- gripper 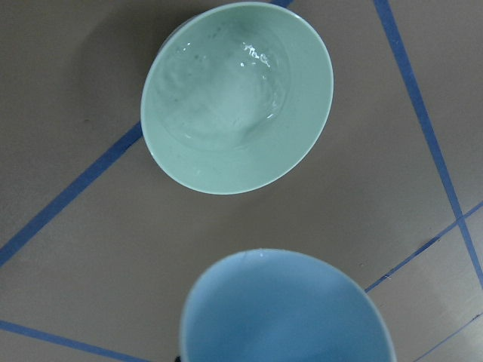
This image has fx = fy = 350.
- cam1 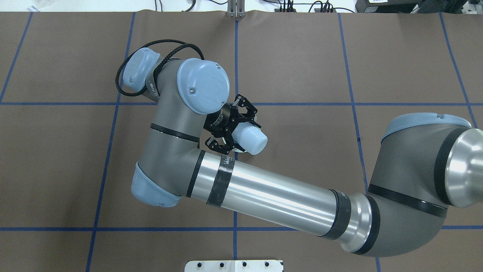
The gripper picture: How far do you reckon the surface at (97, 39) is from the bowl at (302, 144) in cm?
14.3 centimetres
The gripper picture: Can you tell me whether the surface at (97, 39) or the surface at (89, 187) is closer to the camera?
the surface at (97, 39)
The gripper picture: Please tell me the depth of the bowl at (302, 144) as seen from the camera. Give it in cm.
24.2 centimetres
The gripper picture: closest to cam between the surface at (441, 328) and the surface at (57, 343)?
the surface at (57, 343)
